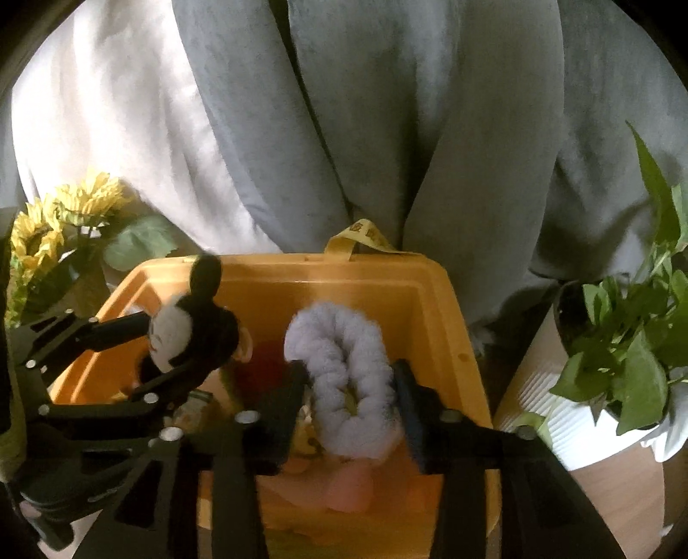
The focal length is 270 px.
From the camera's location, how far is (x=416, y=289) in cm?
19.6

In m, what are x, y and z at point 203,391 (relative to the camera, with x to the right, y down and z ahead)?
(-0.141, 0.094, 0.219)

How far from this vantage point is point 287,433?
7.1 cm

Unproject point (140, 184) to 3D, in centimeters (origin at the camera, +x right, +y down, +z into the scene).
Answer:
(-22.0, -11.8, 19.8)

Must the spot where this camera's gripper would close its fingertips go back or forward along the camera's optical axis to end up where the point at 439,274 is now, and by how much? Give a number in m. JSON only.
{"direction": "forward", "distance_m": 0.055}

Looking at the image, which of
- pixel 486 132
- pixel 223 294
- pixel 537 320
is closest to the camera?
pixel 486 132

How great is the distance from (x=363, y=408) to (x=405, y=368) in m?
0.02

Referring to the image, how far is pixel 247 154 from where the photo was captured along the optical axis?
0.18 metres

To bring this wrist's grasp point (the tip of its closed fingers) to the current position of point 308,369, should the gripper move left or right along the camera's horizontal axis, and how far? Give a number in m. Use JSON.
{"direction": "left", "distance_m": 0.018}

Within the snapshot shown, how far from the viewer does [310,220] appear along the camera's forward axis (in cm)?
22.1

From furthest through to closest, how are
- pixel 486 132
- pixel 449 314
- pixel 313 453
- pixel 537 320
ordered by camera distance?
pixel 537 320
pixel 313 453
pixel 449 314
pixel 486 132

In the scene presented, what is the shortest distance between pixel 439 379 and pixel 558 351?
0.254ft

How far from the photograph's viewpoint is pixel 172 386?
0.11 m

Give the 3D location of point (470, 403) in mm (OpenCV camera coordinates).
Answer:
(58, 51, 109)

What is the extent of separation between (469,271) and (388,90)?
0.504 ft

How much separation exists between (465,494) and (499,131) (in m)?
0.16

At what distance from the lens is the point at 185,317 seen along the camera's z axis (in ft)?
0.43

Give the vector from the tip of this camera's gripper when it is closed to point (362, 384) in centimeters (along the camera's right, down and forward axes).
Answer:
(0.5, 0.0, -2.5)

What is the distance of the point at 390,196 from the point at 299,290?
10.9 centimetres

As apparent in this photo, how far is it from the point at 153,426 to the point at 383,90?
0.784 ft

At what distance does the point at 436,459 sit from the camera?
0.193 feet

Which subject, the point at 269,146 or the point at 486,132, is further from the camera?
the point at 269,146

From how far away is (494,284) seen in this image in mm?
204

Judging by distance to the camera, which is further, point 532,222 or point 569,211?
point 569,211

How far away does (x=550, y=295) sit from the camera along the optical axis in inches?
10.15

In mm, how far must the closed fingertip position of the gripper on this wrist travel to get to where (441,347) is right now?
56
